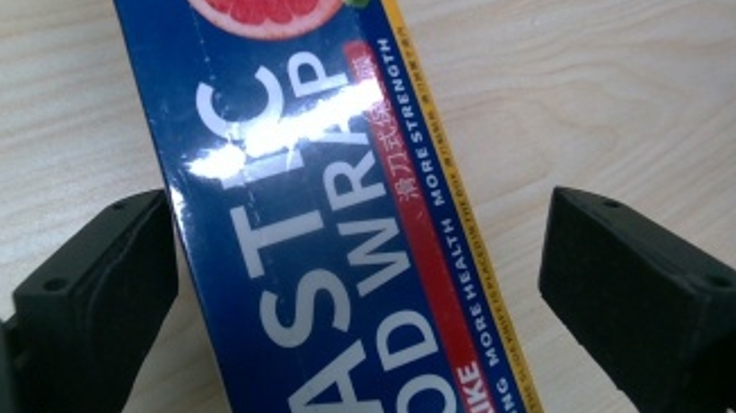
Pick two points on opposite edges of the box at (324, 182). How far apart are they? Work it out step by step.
Actual span ~ 4.7 cm
Endpoints: (178, 226), (442, 147)
Apparent span = sqrt((442 - 178)**2 + (226 - 147)**2) = 276 px
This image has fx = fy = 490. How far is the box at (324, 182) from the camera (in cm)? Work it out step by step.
Distance from the camera = focal length * actual span / apparent span = 490 * 4.7 / 276 = 8.3 cm
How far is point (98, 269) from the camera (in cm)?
6.7
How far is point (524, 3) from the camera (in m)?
0.165
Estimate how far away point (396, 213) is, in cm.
8.2
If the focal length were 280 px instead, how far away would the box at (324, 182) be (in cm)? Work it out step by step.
Distance from the camera = focal length * actual span / apparent span = 280 * 4.7 / 276 = 4.8 cm
